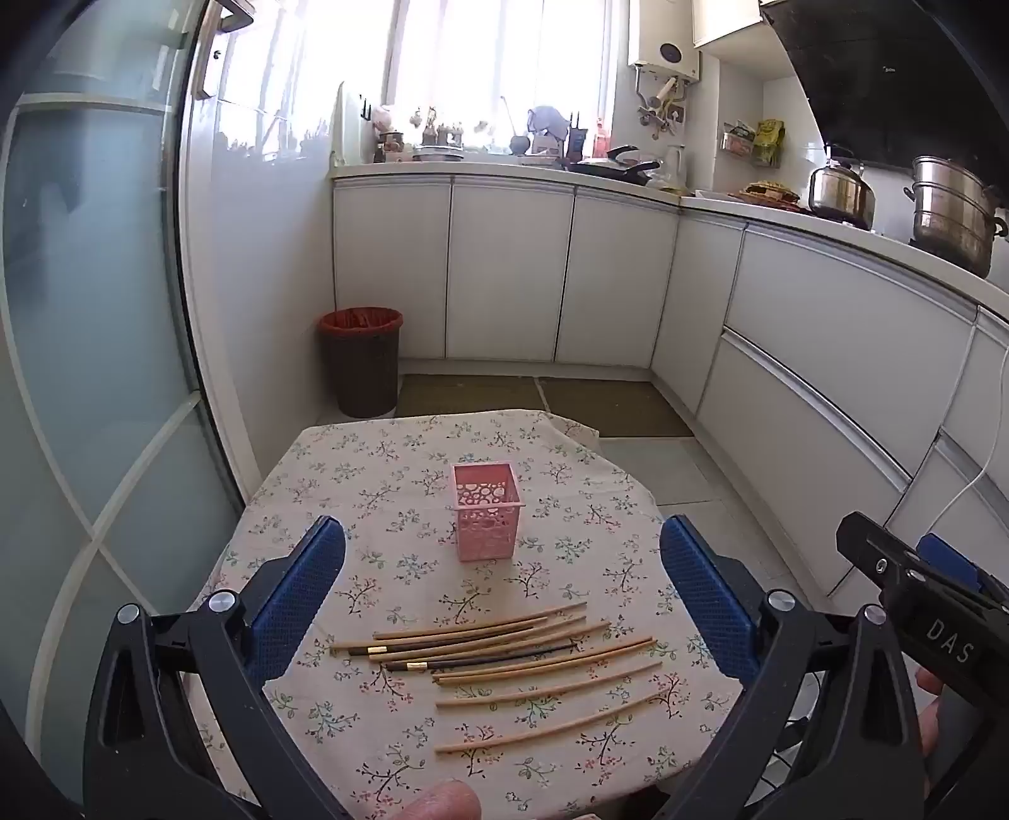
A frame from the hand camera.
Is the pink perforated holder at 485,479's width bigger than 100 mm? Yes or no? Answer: no
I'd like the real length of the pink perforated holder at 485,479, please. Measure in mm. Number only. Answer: 119
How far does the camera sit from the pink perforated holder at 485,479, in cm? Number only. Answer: 47.3
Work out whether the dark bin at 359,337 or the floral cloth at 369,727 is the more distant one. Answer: dark bin
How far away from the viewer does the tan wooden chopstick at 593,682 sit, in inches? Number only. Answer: 12.4
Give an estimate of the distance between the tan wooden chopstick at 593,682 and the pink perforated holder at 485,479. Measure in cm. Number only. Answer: 27.1
